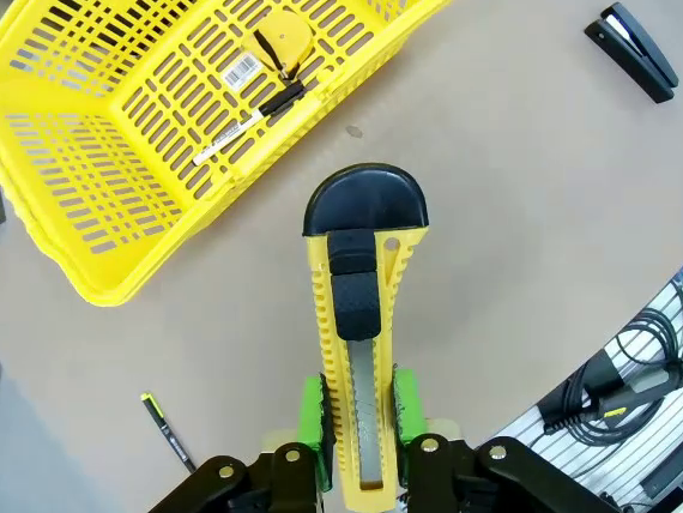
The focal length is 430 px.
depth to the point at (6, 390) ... 51 cm
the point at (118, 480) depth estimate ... 50 cm
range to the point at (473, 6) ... 40 cm
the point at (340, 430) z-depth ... 14 cm
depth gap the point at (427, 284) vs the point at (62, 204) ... 15 cm
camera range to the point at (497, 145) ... 41 cm
